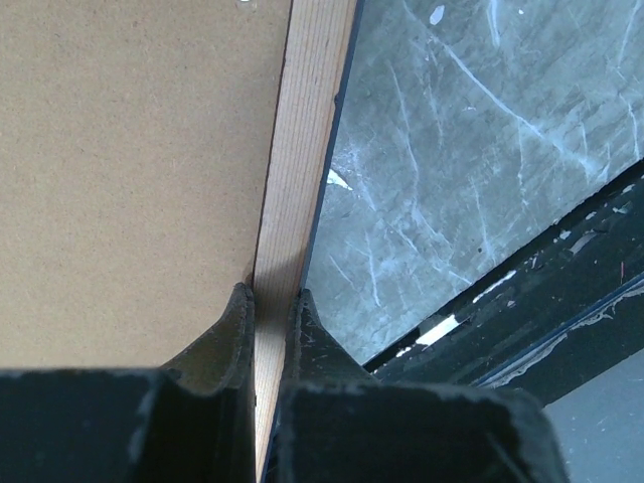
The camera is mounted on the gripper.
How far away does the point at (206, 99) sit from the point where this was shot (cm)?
around 19.2 cm

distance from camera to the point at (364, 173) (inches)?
around 9.1 in

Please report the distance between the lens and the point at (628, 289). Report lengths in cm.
around 27.6 cm

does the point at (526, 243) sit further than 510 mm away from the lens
no

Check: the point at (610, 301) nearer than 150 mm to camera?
no

